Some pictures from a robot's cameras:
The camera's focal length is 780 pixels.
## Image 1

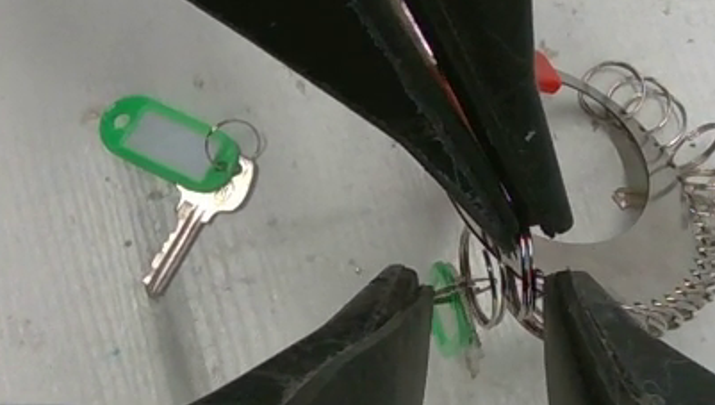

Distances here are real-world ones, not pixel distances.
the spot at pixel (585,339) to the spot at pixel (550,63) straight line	187 mm
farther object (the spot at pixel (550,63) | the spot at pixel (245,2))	the spot at pixel (550,63)
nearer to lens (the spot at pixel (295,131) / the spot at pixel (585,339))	the spot at pixel (585,339)
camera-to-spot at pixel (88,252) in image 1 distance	267 mm
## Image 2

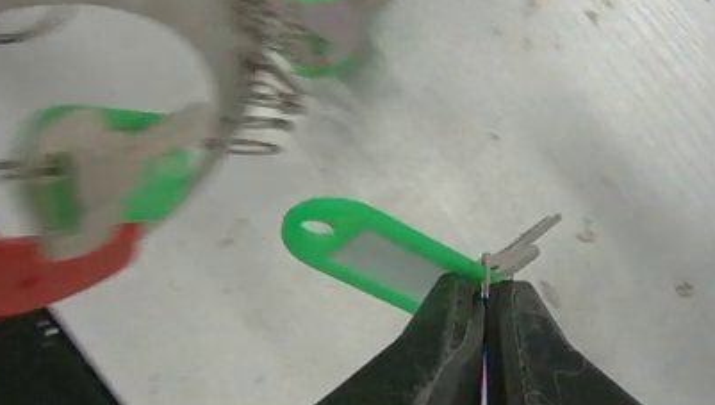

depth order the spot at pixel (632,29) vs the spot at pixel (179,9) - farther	the spot at pixel (632,29)
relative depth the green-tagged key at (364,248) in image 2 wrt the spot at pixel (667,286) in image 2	-100 mm
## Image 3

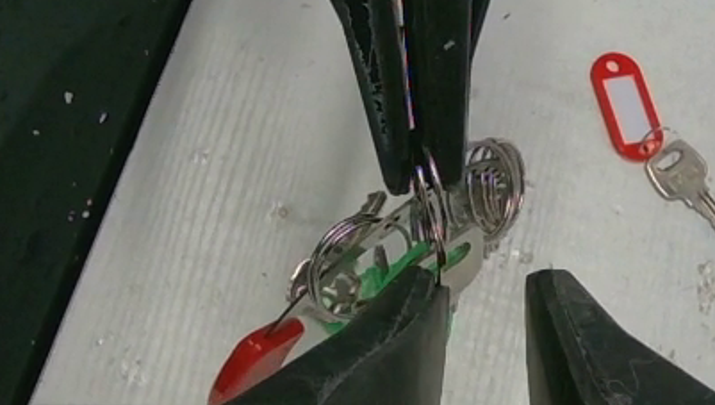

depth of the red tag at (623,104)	309 mm
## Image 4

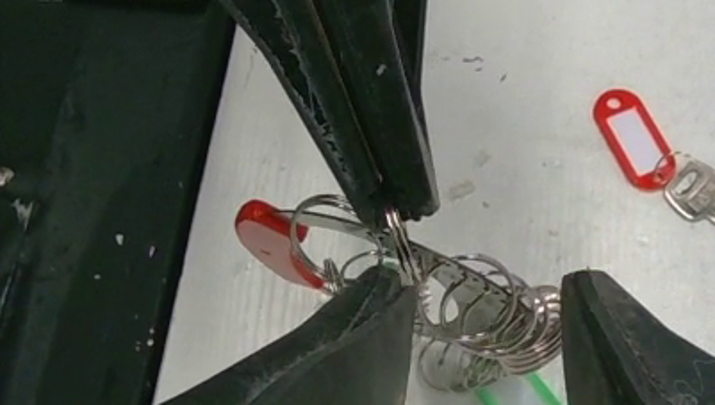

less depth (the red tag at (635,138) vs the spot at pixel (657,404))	the spot at pixel (657,404)
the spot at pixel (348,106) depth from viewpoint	141 mm
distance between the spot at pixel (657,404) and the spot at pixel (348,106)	82 mm
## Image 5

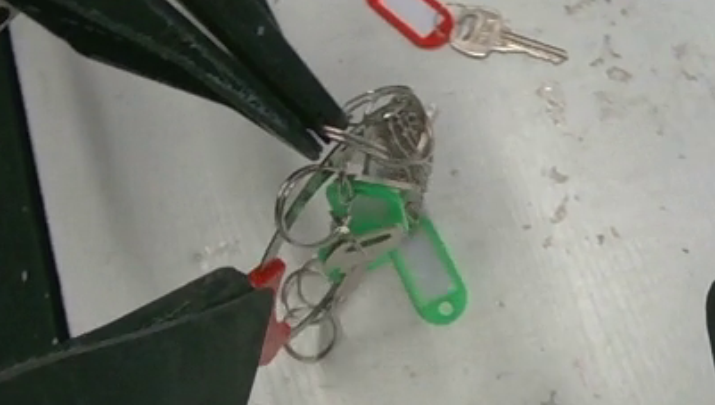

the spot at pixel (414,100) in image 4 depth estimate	158 mm
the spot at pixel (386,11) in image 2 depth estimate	262 mm
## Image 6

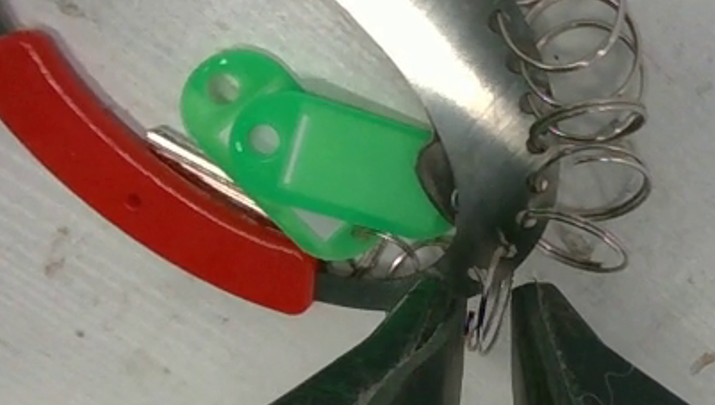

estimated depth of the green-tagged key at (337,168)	153 mm
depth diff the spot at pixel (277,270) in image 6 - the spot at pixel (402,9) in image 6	27 mm
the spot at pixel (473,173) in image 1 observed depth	121 mm
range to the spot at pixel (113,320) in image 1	260 mm
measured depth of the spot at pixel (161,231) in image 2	298 mm
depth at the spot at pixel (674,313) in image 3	286 mm
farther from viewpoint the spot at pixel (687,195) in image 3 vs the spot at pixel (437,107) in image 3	the spot at pixel (687,195) in image 3
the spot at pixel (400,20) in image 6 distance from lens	140 mm
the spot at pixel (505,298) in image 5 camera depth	317 mm
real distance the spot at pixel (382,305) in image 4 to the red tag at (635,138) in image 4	226 mm
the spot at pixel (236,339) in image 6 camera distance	187 mm
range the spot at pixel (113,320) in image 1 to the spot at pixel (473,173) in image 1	172 mm
